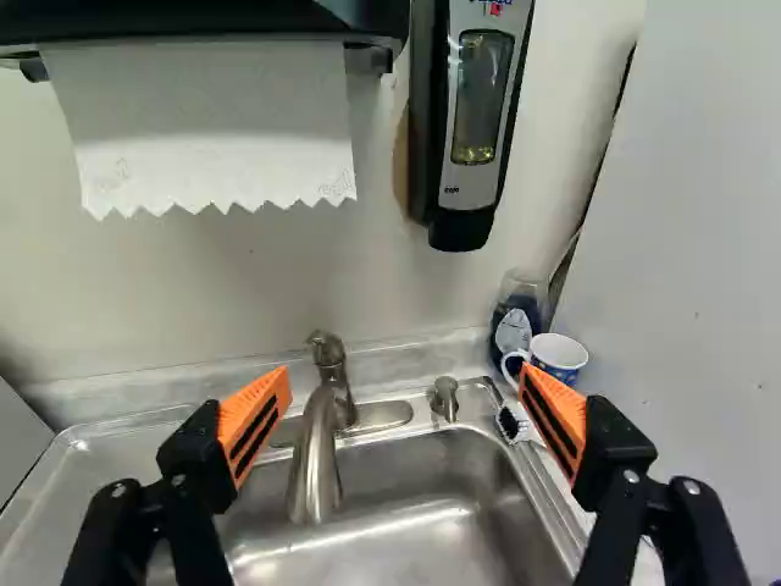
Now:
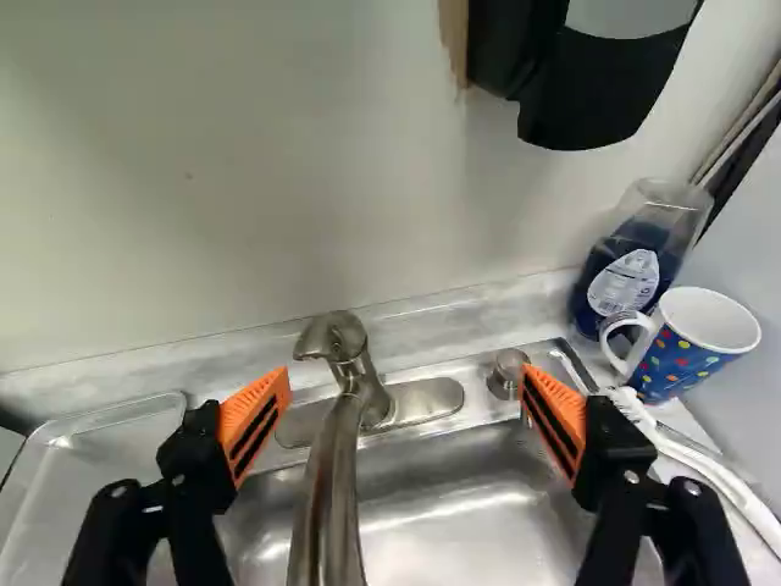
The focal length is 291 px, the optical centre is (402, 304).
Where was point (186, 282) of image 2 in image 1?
[225, 316]
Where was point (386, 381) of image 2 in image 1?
[356, 401]
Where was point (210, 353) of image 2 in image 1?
[226, 372]
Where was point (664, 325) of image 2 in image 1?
[532, 354]
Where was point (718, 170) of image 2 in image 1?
[558, 265]
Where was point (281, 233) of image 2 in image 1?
[296, 288]
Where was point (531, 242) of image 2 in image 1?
[457, 304]
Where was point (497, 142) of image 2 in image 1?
[427, 245]
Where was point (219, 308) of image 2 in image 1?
[241, 337]
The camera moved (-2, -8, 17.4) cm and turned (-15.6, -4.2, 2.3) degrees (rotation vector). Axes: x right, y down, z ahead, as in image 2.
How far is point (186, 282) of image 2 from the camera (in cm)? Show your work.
Match in image 1: (225, 316)
Lens distortion: small
Without the rotation = (225, 316) rotated by (15.6, 4.2, -2.3) degrees = (249, 243)
Disparity in x = 249 - 186 = 63 px
Pixels from centre = 249 - 402 = -153 px
Depth = (focal length * move right - pixels from centre * move ahead) / disparity = (291 * (-2) - (-153) * 17.4) / 63 = (-582 - (-2662.2)) / 63 = 2080.2 / 63 = 33.0 cm
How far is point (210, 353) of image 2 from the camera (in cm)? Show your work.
Match in image 1: (226, 372)
Lens distortion: small
Without the rotation = (226, 372) rotated by (15.6, 4.2, -2.3) degrees = (259, 297)
Disparity in y = 297 - 353 = -56 px
Pixels from centre = 297 - 304 = -7 px
Depth = (focal length * move down - pixels from centre * move ahead) / disparity = (291 * (-8) - (-7) * 17.4) / (-56) = (-2328 - (-121.8)) / (-56) = -2206.2 / (-56) = 39.4 cm
